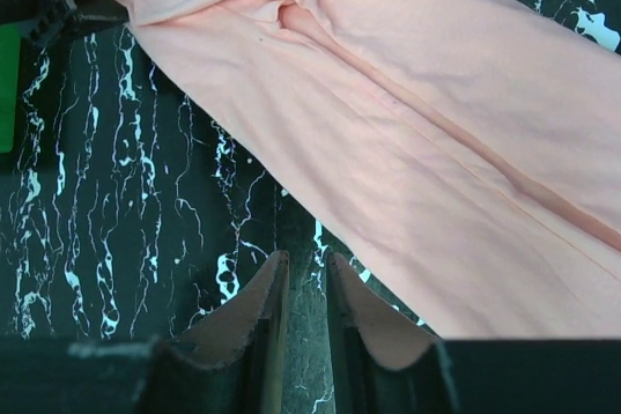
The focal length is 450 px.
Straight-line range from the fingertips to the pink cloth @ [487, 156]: 23 centimeters.
